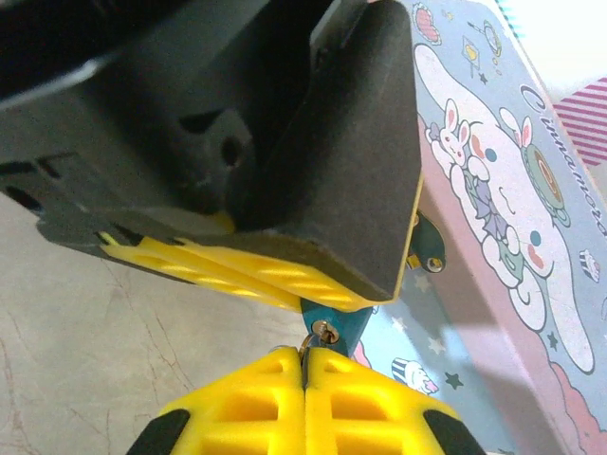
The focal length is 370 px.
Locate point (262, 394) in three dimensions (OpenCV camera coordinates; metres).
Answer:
(-0.007, 0.032, 0.072)

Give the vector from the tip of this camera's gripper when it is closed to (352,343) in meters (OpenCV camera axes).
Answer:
(0.013, -0.003, 0.011)

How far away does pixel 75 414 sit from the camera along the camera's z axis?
0.109 meters

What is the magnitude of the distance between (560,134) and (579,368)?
0.116 metres

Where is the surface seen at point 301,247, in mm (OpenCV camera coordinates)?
(0, 2, 49)

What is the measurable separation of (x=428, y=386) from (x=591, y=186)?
0.432 feet

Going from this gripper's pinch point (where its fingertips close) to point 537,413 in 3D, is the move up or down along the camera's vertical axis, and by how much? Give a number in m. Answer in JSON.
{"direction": "down", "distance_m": 0.020}

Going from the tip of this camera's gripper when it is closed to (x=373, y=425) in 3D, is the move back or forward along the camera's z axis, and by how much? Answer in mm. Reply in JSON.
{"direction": "back", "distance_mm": 33}

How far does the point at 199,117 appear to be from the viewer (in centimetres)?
4.0

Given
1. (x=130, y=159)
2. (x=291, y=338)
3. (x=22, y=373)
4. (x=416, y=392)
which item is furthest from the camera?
(x=291, y=338)

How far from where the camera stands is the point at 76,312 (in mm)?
117

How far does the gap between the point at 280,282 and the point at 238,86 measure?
39mm

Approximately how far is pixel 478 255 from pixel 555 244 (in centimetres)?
5.4

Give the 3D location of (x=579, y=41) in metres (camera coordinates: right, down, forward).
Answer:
(0.308, -0.206, 0.406)

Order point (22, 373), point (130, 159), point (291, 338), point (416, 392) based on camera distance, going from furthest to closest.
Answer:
1. point (291, 338)
2. point (22, 373)
3. point (416, 392)
4. point (130, 159)

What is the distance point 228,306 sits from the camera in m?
0.144

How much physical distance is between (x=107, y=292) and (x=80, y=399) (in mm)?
33

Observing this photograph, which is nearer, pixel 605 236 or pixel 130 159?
pixel 130 159

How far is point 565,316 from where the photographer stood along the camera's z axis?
0.130 m

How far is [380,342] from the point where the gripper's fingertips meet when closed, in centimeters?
7.5

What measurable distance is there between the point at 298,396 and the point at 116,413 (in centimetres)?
7.7

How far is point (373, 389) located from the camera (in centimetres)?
7.1

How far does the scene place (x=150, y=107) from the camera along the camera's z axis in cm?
3.6

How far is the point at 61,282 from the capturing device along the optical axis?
0.384ft

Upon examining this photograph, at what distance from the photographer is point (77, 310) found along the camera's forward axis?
0.117 metres

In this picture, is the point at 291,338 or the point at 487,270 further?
the point at 291,338

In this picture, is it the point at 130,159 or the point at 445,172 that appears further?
the point at 445,172
